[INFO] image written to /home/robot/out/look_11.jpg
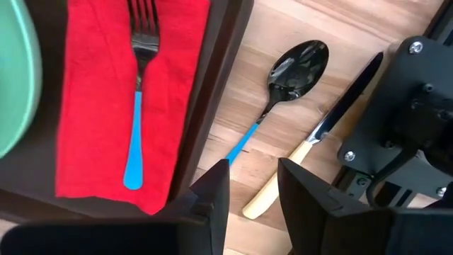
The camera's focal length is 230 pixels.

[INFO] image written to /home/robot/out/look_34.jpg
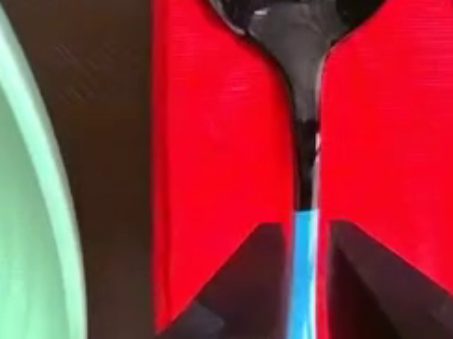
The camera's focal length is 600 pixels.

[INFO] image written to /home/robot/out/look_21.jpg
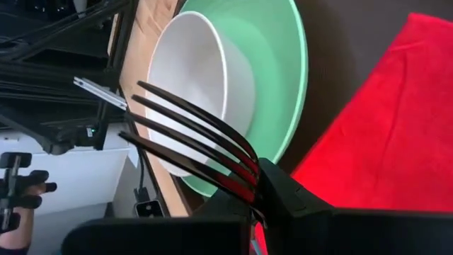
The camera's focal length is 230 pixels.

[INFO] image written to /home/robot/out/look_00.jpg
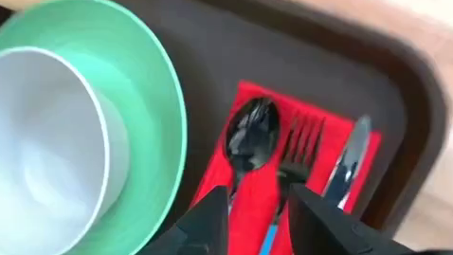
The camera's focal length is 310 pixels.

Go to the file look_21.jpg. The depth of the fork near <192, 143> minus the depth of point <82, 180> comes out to -117in.
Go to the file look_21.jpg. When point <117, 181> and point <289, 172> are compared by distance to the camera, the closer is point <289, 172>.
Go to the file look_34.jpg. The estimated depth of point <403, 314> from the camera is 3in.
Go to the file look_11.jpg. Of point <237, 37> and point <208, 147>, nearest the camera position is point <237, 37>.
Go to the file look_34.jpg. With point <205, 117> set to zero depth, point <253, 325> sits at -2in.
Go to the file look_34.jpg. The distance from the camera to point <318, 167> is 5in.
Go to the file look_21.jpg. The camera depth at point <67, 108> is 100in.
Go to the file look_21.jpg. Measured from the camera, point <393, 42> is 6in away.
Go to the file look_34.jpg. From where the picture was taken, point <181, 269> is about 5in away.
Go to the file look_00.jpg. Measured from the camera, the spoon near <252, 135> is 9in away.
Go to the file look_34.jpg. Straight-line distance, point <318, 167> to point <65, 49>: 2in.
